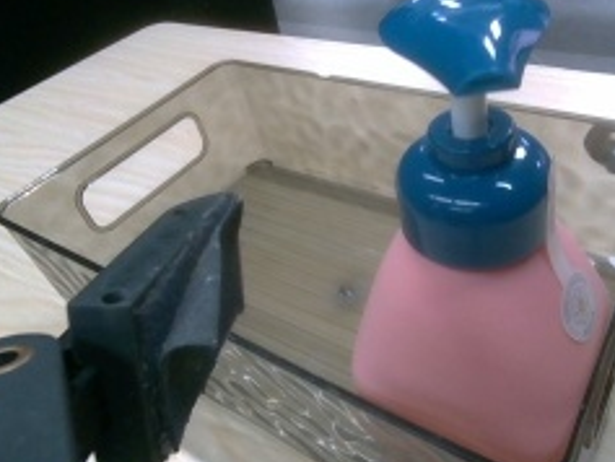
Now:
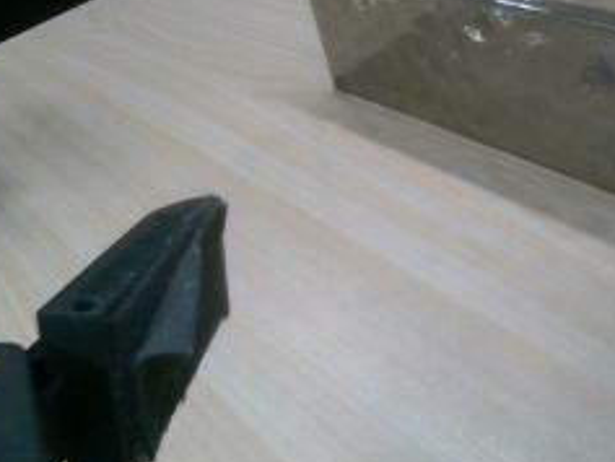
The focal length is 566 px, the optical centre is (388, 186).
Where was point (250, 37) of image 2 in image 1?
[11, 240]
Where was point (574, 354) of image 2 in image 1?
out of view
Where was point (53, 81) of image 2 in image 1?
out of view
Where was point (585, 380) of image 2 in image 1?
out of view
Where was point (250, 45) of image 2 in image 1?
[8, 252]
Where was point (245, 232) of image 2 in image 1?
out of view
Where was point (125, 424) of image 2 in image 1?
on the gripper
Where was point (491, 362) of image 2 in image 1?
out of view
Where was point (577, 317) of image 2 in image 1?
out of view
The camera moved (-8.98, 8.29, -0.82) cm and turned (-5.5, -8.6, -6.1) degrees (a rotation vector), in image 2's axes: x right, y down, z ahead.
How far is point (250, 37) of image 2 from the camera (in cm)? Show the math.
In image 1: (11, 240)
Lens distortion: small
Corrected for the turn = (11, 240) rotated by (5.5, 8.6, 6.1) degrees = (123, 151)
Disparity in x = 123 − 250 = -127 px
Pixels from centre = 123 − 388 = -265 px
Depth = (focal length × move right − pixels from centre × move ahead) / disparity = (566 × (-8.98) − (-265) × (-0.82)) / (-127) = (-5082.68 − 217.3) / (-127) = -5299.98 / (-127) = 41.7 cm
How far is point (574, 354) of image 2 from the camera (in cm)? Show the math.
In image 1: out of view, so can't triangulate
Depth ≈ 18.5 cm
